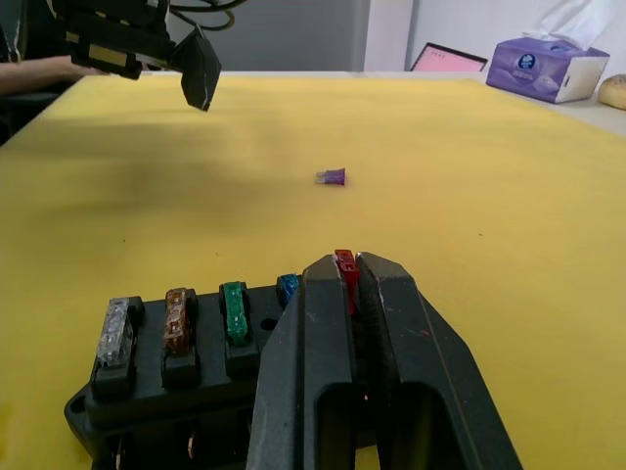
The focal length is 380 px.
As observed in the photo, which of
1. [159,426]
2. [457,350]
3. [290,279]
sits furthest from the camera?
[290,279]

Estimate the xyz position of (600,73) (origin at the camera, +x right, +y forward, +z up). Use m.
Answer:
(0.408, 0.541, 0.228)

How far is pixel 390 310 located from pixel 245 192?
157mm

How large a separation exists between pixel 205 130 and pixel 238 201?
11.8cm

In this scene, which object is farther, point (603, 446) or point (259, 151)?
point (259, 151)

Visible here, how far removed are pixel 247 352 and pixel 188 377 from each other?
15mm

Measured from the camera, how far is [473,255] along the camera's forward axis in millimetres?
174

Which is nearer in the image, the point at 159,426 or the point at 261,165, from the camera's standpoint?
the point at 159,426

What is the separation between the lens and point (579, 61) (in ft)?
1.66

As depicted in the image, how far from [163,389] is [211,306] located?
2.6 centimetres

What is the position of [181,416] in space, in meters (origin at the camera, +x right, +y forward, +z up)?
(-0.031, 0.090, -0.043)

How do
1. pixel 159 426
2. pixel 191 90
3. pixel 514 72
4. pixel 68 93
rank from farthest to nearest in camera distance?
pixel 514 72
pixel 68 93
pixel 191 90
pixel 159 426

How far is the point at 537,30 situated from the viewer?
22.47 inches

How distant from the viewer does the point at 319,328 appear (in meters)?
0.07

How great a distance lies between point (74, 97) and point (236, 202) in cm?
27.8

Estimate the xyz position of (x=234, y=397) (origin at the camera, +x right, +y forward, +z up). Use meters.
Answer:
(-0.019, 0.092, -0.039)

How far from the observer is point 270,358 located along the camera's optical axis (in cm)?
7.2

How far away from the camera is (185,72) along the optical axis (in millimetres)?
206

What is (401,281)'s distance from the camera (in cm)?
7.9

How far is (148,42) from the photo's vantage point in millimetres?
206

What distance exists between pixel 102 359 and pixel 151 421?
0.02 metres

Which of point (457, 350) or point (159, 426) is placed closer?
point (457, 350)

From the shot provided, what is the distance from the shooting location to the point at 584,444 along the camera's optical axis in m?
0.10
